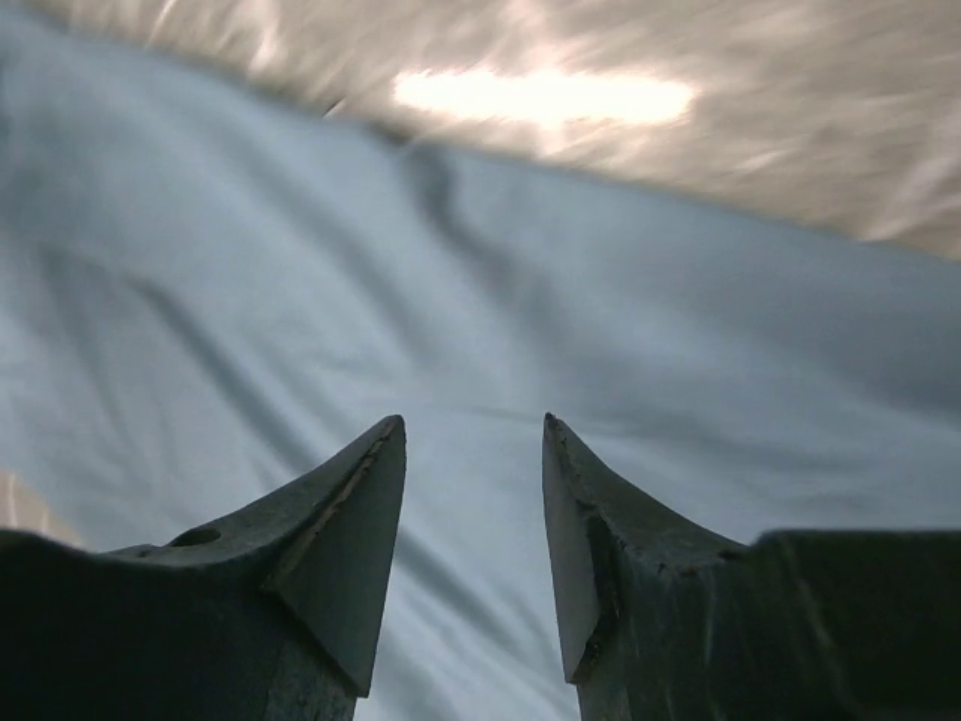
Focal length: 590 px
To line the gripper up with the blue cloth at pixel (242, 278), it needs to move 11.6cm left.
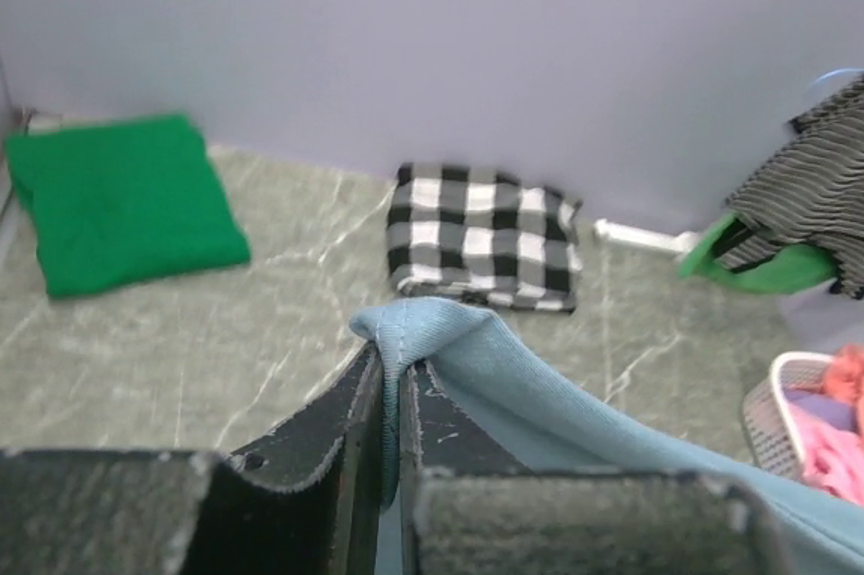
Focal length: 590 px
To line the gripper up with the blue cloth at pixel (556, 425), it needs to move 4.1cm right.
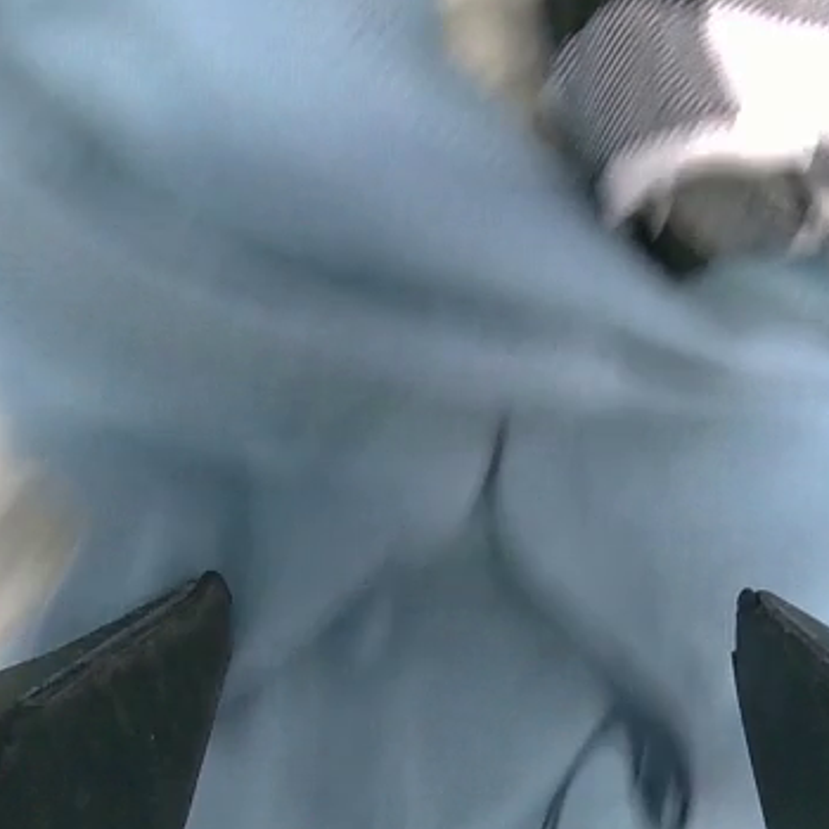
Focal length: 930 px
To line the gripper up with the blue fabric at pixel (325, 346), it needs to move 2.6cm left.
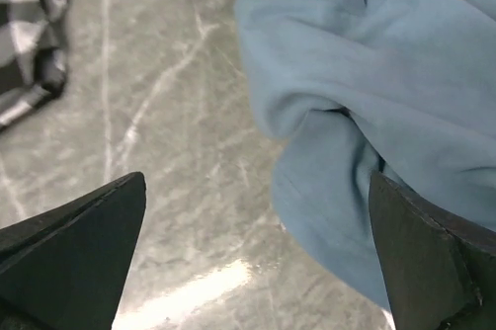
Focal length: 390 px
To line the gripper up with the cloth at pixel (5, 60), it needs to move 28.9cm left.
